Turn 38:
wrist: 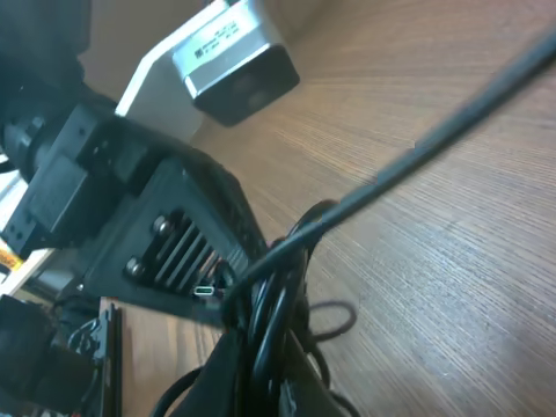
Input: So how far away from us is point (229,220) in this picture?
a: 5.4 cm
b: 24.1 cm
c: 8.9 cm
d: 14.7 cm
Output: d: 14.7 cm
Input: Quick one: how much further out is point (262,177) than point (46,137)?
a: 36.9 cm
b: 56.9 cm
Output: a: 36.9 cm
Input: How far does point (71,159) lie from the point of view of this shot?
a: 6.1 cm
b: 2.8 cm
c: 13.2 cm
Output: c: 13.2 cm
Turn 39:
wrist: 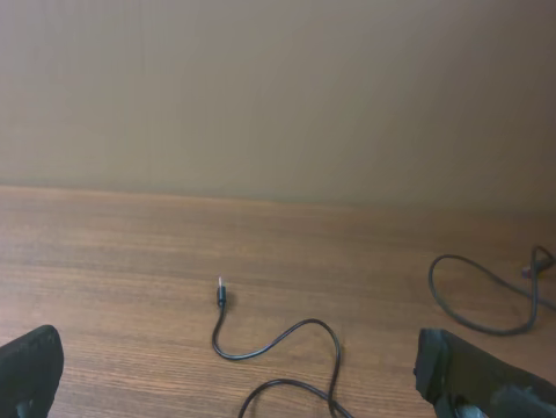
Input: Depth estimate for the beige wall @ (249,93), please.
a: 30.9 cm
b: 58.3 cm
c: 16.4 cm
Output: b: 58.3 cm
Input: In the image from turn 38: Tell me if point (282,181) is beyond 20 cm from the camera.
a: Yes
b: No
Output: a: Yes
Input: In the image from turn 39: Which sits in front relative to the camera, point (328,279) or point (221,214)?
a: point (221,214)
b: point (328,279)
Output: b: point (328,279)
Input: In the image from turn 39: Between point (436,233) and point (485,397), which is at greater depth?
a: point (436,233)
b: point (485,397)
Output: a: point (436,233)
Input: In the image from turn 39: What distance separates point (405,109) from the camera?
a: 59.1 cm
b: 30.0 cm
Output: a: 59.1 cm
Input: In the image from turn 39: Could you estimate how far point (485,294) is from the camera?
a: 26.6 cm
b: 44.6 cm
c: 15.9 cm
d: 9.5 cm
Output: b: 44.6 cm
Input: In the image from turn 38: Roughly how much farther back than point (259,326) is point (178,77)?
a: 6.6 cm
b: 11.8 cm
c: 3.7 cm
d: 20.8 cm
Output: a: 6.6 cm
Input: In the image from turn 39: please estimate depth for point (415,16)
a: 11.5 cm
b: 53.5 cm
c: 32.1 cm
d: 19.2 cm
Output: b: 53.5 cm
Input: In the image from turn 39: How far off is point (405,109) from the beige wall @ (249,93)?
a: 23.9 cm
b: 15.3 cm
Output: a: 23.9 cm
